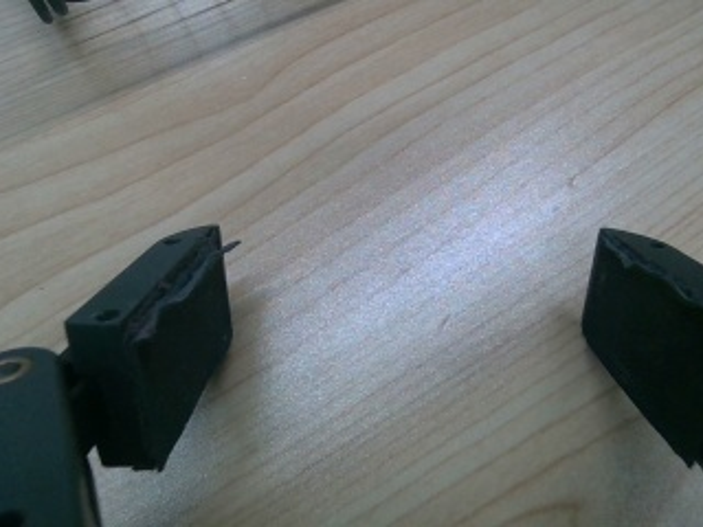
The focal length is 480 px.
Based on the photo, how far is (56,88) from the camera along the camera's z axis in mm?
136

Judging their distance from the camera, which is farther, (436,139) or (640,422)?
(436,139)

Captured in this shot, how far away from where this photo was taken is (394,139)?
125 millimetres

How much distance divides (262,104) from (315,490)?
0.319 ft

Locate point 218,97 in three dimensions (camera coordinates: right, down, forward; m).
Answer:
(-0.036, -0.046, 0.133)

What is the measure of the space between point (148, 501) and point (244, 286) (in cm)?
4.6

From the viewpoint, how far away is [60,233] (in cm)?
11.7

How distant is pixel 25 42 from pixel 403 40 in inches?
4.34

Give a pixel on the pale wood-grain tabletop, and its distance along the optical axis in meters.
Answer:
(440,141), 0.125 meters

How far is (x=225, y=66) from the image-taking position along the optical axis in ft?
0.452

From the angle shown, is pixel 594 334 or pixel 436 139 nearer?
pixel 594 334

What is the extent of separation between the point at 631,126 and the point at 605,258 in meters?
0.067

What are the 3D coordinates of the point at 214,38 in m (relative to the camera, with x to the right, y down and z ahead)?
(-0.040, -0.066, 0.142)

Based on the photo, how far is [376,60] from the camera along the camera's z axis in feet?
0.451

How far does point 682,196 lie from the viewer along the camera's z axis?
0.378ft

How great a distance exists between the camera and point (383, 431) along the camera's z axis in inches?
3.76

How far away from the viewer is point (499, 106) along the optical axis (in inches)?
5.08

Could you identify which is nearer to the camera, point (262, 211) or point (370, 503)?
point (370, 503)
